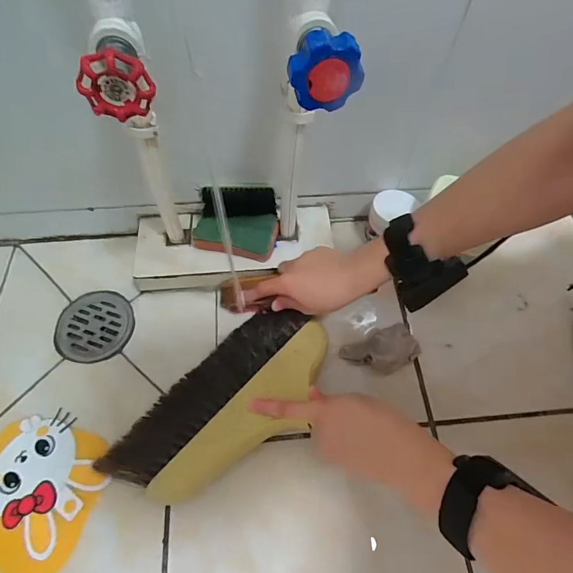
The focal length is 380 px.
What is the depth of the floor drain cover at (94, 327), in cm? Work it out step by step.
Endpoints: (55, 327), (134, 327)
Actual span ≈ 10.7 cm
Apparent span = 134 - 55 = 79 px
Distance from the camera = focal length × actual span / apparent span = 380 × 10.7 / 79 = 51.5 cm
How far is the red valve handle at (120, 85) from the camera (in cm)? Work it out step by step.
Endpoints: (75, 85), (156, 85)
Actual span ≈ 5.5 cm
Apparent span = 156 - 75 = 81 px
Distance from the camera = focal length × actual span / apparent span = 380 × 5.5 / 81 = 25.8 cm
